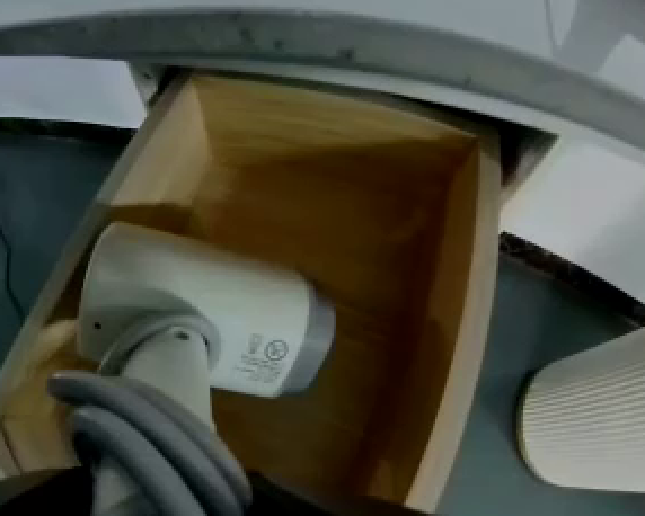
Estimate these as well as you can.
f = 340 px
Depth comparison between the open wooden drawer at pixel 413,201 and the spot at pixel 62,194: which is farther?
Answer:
the spot at pixel 62,194
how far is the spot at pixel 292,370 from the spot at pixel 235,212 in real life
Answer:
0.184 metres
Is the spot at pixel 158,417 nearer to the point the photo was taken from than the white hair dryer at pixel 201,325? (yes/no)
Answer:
yes
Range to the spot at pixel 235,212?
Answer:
0.293 metres
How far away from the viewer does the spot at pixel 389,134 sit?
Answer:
0.250 metres
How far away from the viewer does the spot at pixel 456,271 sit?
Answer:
0.219 metres
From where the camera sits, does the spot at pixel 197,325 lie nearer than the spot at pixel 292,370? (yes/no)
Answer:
yes
